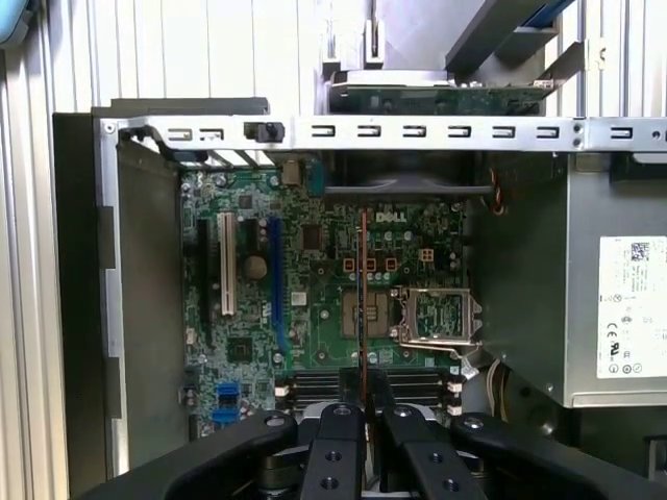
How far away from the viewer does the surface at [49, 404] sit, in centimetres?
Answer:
36.6
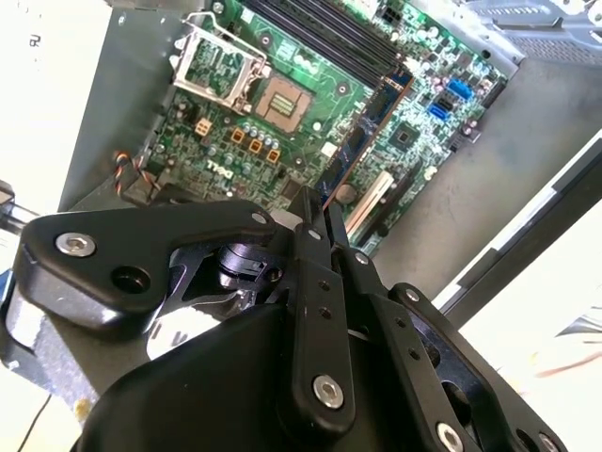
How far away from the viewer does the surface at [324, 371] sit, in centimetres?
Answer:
6.7
